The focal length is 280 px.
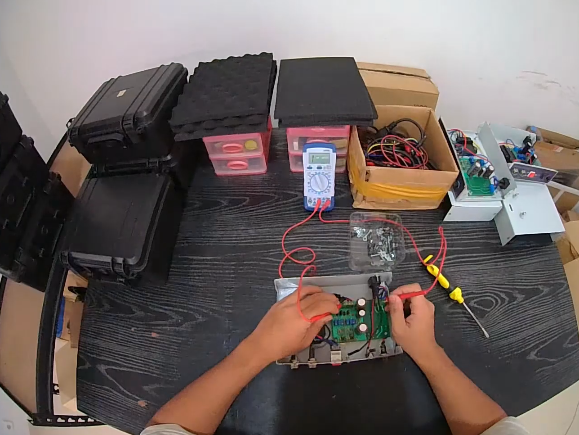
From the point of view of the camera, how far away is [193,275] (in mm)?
533

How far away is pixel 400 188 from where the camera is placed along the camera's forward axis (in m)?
0.51

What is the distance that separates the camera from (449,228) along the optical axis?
1.763 feet

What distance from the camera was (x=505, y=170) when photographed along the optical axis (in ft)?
1.56

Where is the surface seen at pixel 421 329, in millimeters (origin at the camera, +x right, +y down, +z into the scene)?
(203, 179, 373)

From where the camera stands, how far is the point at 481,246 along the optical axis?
1.667 ft

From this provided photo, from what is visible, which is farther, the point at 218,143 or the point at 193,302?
the point at 218,143

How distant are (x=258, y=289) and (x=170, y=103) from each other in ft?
1.41

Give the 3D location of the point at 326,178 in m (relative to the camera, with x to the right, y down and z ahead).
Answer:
(0.075, -0.079, 0.554)

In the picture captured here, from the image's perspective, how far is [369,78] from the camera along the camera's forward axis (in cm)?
87.5

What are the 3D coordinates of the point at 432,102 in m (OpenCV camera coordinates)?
(0.495, -0.409, 0.816)

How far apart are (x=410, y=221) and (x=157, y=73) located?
656 mm

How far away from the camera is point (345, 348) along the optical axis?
16.10 inches

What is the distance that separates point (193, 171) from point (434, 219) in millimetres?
589

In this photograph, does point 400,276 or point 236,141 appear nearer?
point 400,276

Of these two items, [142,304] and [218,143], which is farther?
[218,143]

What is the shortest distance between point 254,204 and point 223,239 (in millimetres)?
107

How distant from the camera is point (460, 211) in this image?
0.51 metres

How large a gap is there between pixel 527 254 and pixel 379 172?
45.0 centimetres

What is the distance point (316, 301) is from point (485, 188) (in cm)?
44.6

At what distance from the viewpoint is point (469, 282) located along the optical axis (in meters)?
0.47
